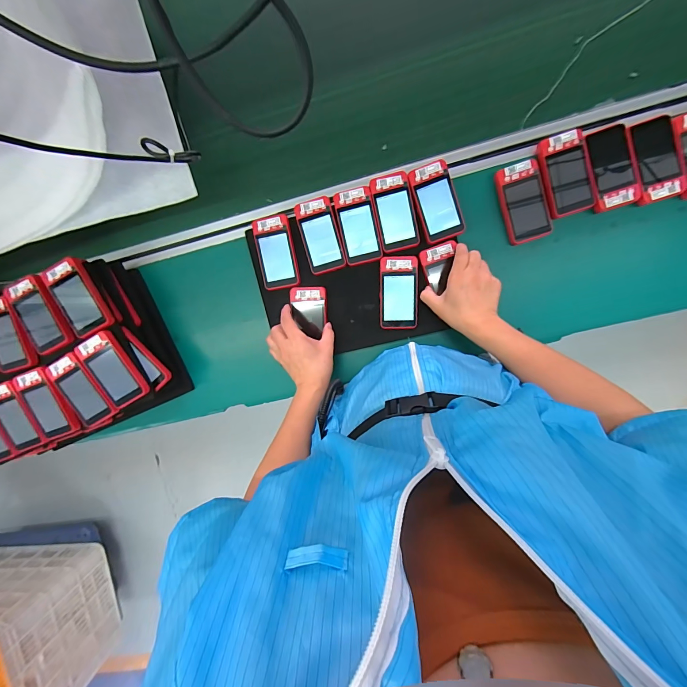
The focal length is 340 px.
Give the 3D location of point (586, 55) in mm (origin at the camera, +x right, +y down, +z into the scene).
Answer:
(364, -432, 508)

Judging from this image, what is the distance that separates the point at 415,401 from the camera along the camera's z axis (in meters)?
0.371

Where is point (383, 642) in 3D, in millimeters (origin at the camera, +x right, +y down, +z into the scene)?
(15, 113, 128)

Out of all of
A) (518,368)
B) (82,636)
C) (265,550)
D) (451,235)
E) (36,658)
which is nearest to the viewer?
(265,550)

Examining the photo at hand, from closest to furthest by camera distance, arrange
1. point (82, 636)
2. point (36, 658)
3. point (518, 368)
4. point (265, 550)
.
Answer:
point (265, 550) < point (518, 368) < point (36, 658) < point (82, 636)

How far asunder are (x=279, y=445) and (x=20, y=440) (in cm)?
49.1

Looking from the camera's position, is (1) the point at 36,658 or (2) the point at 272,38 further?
(1) the point at 36,658

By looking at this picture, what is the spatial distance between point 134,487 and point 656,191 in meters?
2.022

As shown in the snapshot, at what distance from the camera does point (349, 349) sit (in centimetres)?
61.5

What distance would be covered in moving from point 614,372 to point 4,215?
6.426ft

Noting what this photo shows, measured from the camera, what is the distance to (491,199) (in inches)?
22.75

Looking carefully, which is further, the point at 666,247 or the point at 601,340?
the point at 601,340

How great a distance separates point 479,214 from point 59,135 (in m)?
0.627

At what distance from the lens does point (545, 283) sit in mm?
581

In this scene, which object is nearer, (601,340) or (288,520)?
(288,520)

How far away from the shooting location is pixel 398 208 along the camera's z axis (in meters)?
0.553

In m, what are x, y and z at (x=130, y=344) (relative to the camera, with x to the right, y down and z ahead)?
(-0.357, 0.001, 0.568)

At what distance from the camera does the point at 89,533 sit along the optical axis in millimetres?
1462

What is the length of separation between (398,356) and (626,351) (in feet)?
4.832

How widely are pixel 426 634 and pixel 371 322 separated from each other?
46.0cm

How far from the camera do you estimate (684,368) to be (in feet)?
4.137

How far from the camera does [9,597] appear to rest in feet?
3.775

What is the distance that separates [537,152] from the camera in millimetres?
531
